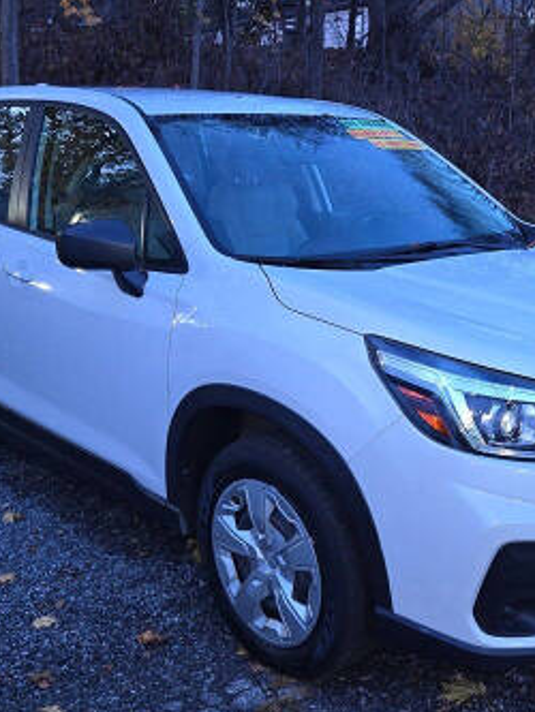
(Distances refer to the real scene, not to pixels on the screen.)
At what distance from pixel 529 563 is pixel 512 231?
182 cm

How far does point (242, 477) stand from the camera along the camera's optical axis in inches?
112

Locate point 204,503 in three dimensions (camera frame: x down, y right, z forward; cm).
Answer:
(48, -20, 303)

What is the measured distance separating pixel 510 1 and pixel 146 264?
1643 centimetres

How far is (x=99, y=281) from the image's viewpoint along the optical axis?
3.38m

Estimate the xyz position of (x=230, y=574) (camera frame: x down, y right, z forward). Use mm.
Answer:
(695, -116, 2984)

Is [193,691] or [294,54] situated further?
[294,54]

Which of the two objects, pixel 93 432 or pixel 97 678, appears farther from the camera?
pixel 93 432

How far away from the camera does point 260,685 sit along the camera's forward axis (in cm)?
288

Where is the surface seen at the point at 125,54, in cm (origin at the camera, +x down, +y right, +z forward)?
(-468, -218, 1487)

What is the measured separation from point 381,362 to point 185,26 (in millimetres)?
14221

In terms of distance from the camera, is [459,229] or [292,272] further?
[459,229]

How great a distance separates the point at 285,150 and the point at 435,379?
5.11 feet

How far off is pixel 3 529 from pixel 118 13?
13023mm

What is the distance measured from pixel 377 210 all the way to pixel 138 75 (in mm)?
12188

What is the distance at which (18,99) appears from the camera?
4255mm

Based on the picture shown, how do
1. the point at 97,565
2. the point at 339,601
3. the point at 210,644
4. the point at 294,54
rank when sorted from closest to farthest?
the point at 339,601
the point at 210,644
the point at 97,565
the point at 294,54

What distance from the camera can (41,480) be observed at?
14.8 ft

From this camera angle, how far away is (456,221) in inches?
142

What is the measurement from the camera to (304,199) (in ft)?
11.2

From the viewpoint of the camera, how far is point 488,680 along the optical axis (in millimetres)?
2839

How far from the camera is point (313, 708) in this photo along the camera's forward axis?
2748mm

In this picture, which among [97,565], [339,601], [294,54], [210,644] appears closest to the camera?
[339,601]
